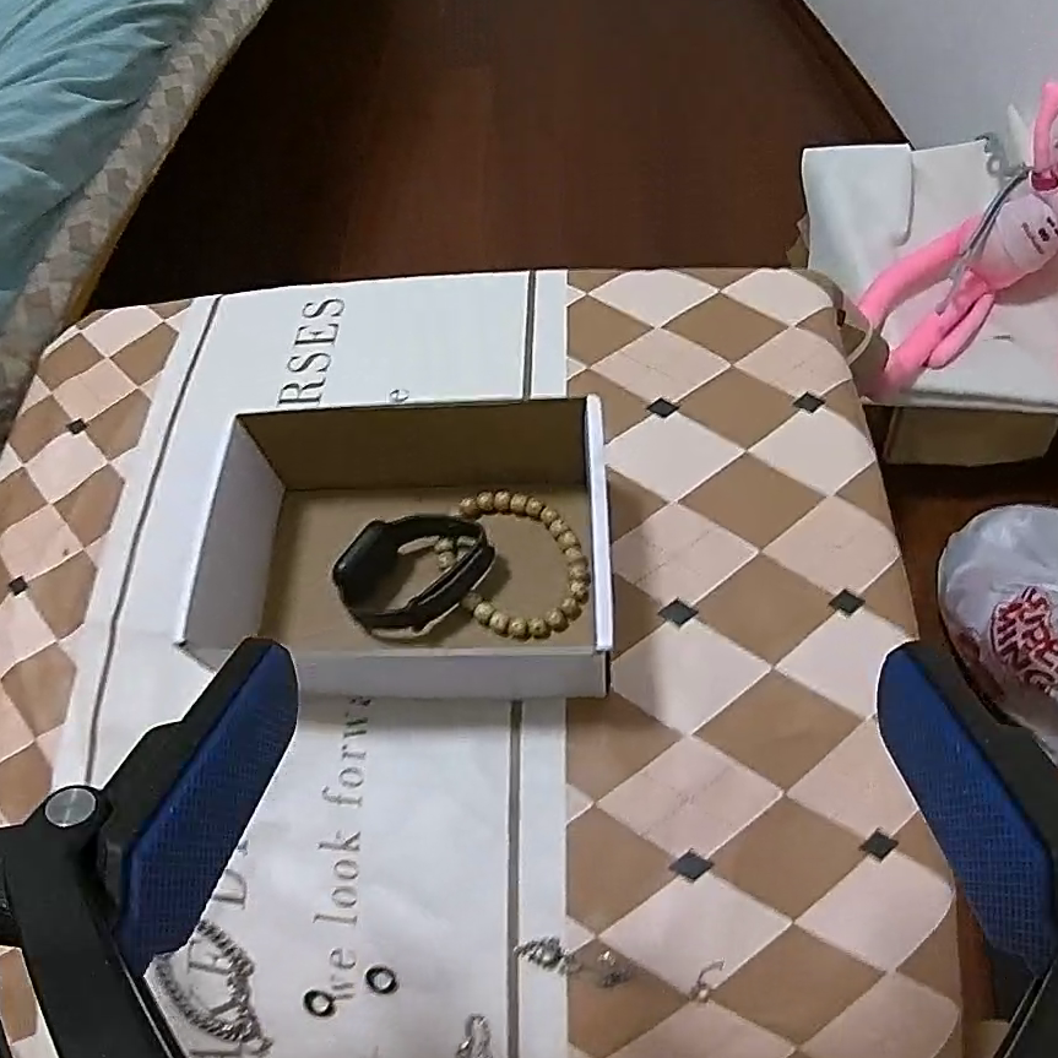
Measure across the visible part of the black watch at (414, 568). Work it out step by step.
Actual size ≈ 5.7 cm
Endpoints: (369, 523), (454, 608)
Size in pixels = √((454 − 369)² + (608 − 523)²) = 120 px
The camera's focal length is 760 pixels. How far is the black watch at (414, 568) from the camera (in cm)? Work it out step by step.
Distance = focal length × actual size ÷ size in pixels = 760 × 5.7 ÷ 120 = 36.1 cm
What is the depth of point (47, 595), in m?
0.355
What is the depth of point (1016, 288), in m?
0.779
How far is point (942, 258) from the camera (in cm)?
80.1
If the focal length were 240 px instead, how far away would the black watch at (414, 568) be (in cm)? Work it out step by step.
Distance = focal length × actual size ÷ size in pixels = 240 × 5.7 ÷ 120 = 11.4 cm
